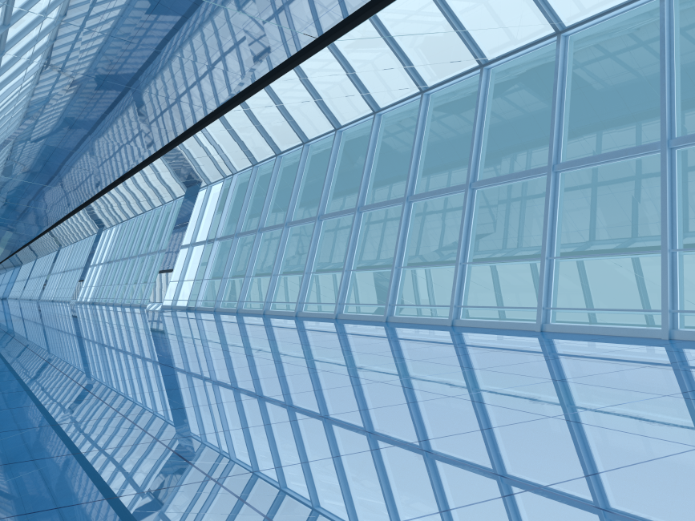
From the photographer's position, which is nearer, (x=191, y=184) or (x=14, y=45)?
(x=14, y=45)

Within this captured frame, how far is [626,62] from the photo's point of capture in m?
54.1

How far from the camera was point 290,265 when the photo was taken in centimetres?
3819

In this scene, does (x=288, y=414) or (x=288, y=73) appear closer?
(x=288, y=414)

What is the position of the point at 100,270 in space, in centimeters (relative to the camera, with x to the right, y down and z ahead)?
(-1426, 49, 4142)

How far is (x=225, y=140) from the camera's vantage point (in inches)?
594

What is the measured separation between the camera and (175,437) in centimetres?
439

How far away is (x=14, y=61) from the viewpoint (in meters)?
10.1

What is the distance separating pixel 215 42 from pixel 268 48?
0.70 meters

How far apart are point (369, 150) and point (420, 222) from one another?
90.5 ft

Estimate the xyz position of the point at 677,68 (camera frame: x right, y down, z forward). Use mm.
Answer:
(27656, -15366, 54948)

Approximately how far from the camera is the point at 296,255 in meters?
38.5

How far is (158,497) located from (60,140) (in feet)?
44.0

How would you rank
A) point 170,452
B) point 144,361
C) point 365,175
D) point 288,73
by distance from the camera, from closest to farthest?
1. point 170,452
2. point 144,361
3. point 288,73
4. point 365,175

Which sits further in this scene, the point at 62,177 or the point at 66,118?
the point at 62,177

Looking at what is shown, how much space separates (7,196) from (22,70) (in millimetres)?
15620

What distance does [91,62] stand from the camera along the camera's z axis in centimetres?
967

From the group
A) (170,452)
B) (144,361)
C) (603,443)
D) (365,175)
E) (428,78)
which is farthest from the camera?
(365,175)

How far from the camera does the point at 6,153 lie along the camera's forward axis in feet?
56.0

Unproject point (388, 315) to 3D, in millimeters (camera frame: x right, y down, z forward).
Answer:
(755, 937, 13572)

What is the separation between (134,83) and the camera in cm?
1042

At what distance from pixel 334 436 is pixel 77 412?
7.16ft

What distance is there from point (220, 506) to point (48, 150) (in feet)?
49.0
